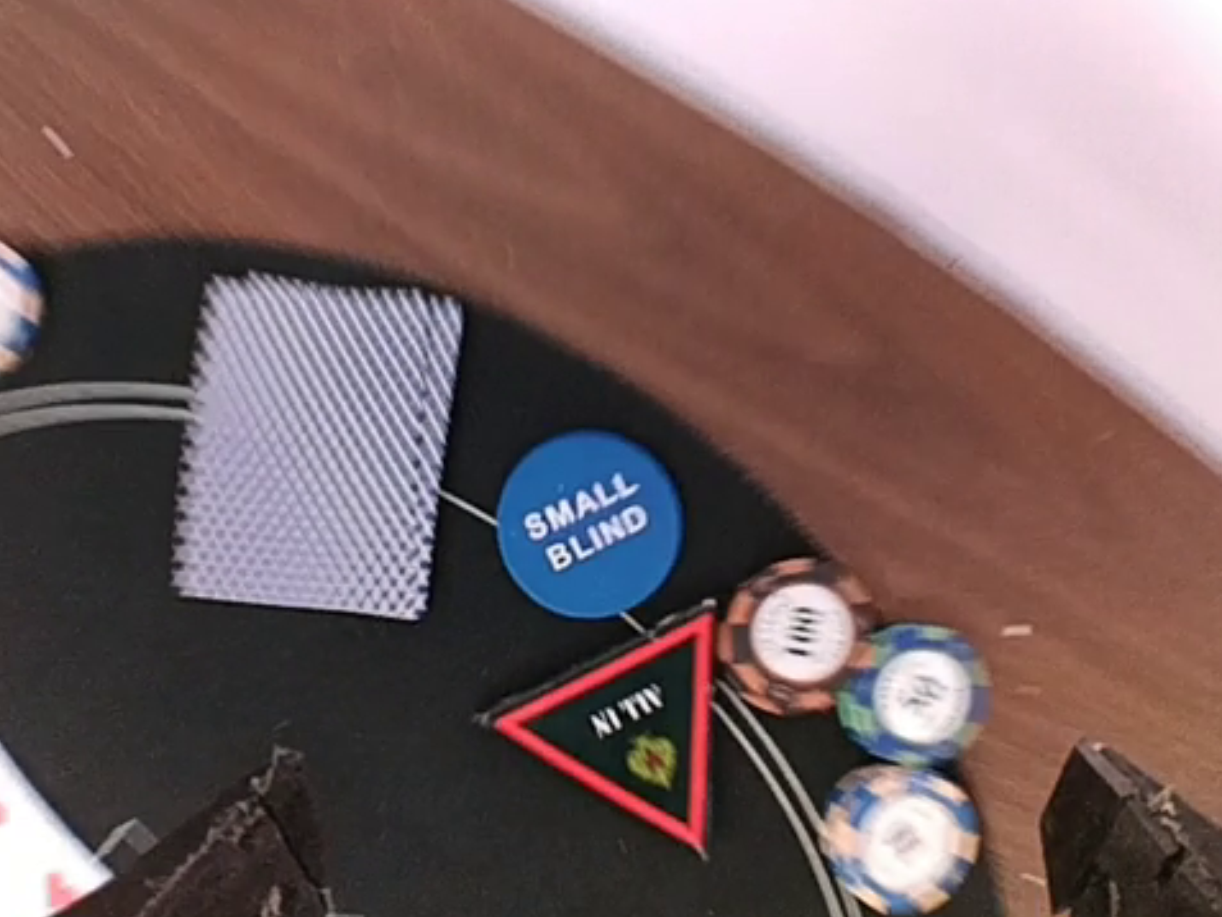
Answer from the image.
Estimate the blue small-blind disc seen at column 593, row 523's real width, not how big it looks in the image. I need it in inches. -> 1.9 inches.
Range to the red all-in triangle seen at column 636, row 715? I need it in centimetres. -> 20.8 centimetres.
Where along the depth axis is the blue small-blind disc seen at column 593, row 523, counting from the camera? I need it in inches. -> 8.8 inches.
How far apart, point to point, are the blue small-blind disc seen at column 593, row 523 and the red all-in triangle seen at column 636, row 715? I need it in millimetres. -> 52 millimetres.
